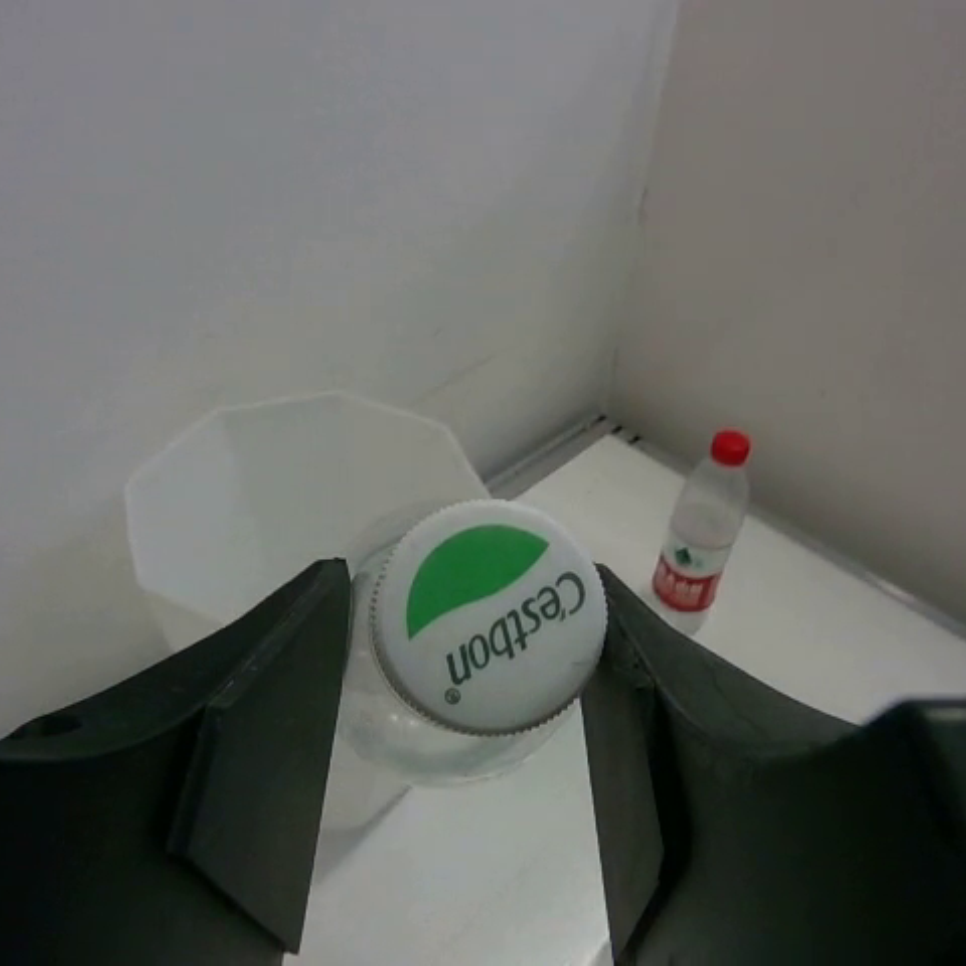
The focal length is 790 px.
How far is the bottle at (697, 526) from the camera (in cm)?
70.6
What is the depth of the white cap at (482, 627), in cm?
11.0
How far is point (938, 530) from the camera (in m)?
0.89
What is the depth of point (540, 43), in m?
0.69
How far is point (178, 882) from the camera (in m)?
0.07
